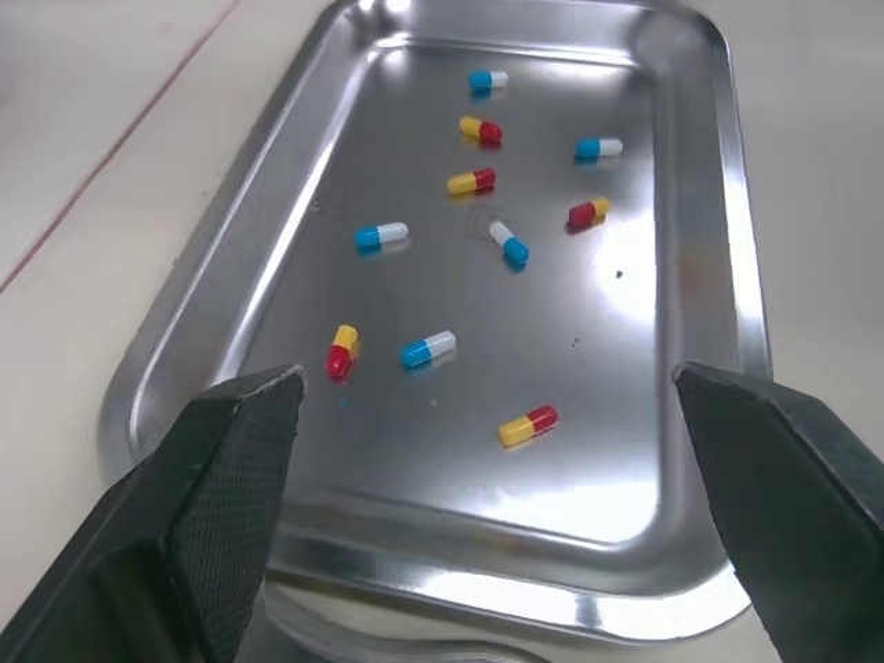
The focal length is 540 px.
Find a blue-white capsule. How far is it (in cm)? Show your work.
Position in the image: (416, 352)
Edges: (400, 359), (454, 339)
Apparent size = √((454 - 400)² + (359 - 339)²) = 58 px
True size ≈ 2.2 cm
Distance = focal length × true size / apparent size = 540 × 2.2 / 58 = 20.5 cm
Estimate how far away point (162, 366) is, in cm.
18.2
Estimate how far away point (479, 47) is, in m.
0.302
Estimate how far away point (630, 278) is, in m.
0.216
